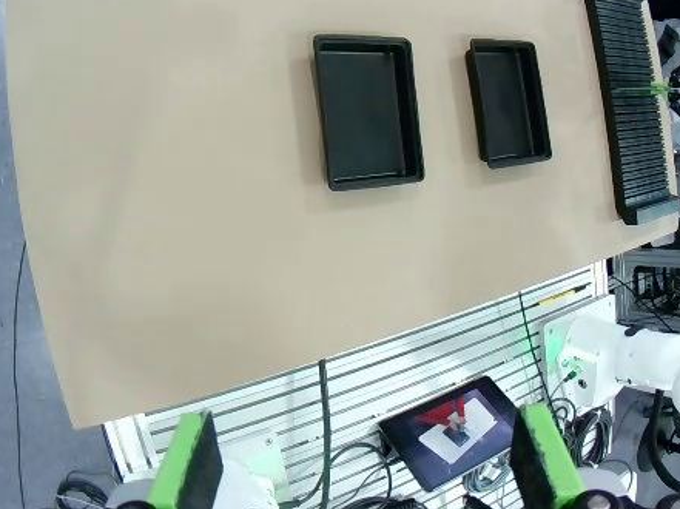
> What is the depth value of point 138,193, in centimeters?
57 centimeters or so.
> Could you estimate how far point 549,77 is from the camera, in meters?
0.90 meters from the camera.
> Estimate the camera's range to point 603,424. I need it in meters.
Its depth is about 1.16 meters.
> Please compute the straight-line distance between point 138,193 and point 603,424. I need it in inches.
Estimated: 44 inches.
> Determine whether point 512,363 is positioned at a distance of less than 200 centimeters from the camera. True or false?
true
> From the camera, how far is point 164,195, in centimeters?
The camera is 59 centimeters from point 164,195.
